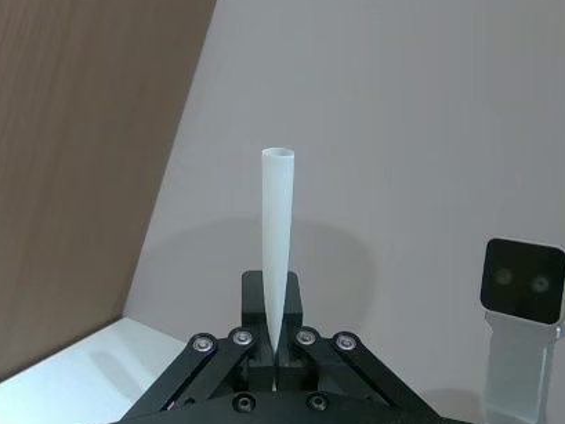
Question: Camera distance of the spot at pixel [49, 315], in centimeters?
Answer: 62.0 cm

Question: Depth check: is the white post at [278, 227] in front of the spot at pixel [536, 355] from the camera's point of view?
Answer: Yes

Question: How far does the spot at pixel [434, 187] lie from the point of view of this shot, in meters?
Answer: 0.714 m

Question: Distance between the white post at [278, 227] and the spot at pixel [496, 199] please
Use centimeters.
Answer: 60.7 cm

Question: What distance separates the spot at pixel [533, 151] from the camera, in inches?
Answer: 26.8 in

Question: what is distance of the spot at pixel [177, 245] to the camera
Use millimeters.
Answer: 801 mm

